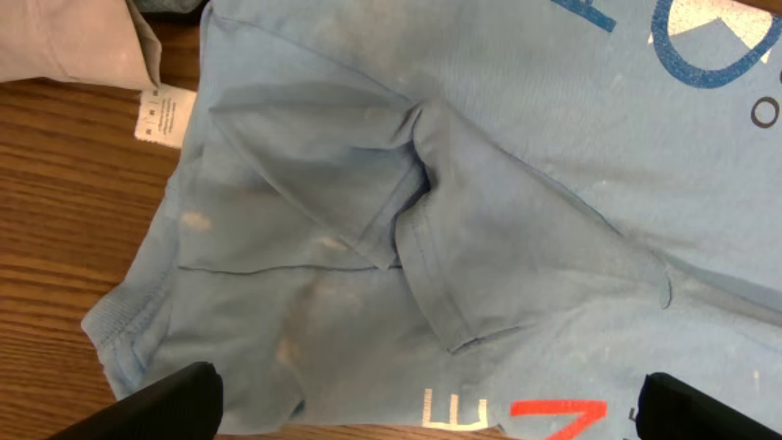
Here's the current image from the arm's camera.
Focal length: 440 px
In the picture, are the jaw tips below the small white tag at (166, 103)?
Yes.
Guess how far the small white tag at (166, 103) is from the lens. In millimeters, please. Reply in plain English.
Estimated at 197 mm.
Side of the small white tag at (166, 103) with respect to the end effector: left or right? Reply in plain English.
That's left.
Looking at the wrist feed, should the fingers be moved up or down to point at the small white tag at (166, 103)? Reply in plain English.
Direction: up.
